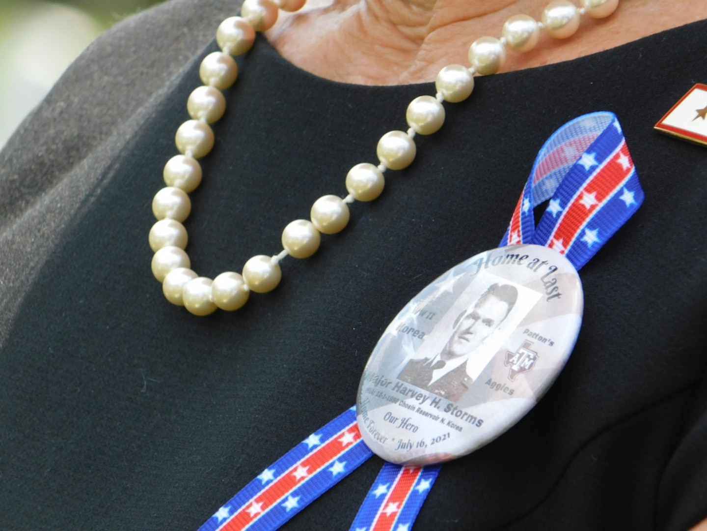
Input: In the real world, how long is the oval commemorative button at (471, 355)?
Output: Approx. 62 mm.
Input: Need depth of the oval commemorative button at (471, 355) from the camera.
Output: Approx. 302 mm.
